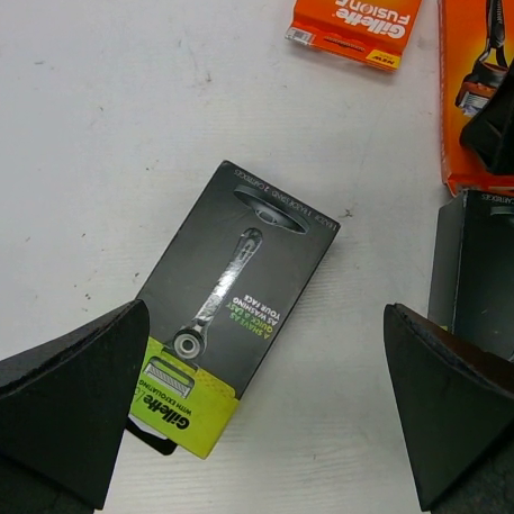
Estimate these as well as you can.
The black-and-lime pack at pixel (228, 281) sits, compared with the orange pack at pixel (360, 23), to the left in the photo.
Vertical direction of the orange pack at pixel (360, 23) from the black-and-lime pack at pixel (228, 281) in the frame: up
